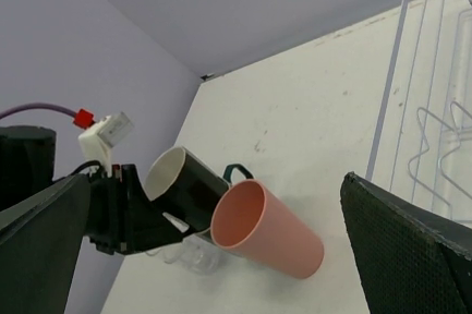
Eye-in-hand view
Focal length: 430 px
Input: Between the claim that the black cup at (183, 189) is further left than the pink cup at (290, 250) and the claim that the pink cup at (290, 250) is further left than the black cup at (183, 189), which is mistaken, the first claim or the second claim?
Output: the second claim
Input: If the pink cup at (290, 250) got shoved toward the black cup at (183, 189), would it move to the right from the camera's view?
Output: no
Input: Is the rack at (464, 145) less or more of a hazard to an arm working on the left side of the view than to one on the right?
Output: less
